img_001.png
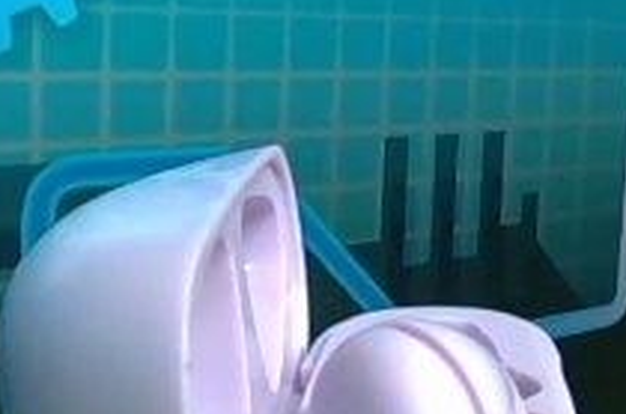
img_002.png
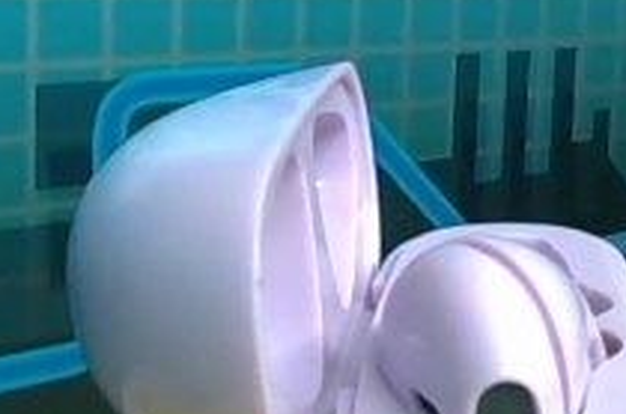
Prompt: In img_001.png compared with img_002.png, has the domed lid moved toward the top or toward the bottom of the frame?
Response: toward the bottom

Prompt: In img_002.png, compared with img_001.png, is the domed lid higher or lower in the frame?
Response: higher

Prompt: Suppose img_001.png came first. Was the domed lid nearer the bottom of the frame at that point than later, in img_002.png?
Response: yes

